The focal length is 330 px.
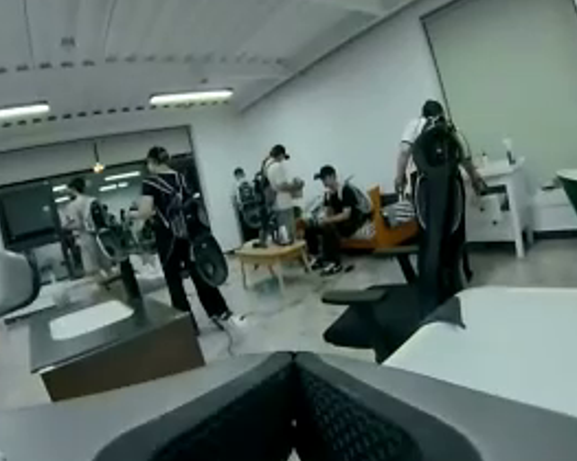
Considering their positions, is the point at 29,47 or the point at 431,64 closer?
the point at 29,47

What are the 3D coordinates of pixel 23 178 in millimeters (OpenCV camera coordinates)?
(-3856, -637, 4020)

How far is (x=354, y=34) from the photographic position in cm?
340.1

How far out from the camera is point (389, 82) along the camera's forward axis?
3.51 metres

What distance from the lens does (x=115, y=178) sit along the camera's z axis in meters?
4.69

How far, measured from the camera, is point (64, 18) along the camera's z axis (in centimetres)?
205.8

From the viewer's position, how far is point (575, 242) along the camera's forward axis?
226.7cm

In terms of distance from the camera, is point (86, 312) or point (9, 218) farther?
point (9, 218)

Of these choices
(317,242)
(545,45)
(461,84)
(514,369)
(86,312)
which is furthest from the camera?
(317,242)

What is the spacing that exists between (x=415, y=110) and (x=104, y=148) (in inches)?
172.53

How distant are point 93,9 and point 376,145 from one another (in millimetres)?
3349

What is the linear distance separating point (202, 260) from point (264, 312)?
70.4cm

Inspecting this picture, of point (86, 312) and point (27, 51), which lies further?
point (27, 51)

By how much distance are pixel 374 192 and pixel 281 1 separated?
2406mm

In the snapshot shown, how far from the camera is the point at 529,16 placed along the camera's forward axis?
217.9 centimetres

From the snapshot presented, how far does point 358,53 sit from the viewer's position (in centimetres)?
370.0

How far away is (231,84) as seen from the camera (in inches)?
184.94

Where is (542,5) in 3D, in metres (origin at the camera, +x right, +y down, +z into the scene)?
(2.279, -1.926, 2.051)

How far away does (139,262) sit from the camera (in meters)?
4.94

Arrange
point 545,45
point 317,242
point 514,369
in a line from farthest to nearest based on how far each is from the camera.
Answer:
point 317,242 > point 545,45 > point 514,369

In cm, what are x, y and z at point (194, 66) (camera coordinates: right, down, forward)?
(-121.8, -204.8, 377.5)

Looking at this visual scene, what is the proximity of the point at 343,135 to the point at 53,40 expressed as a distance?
11.523 ft

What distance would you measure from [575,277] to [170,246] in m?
3.08
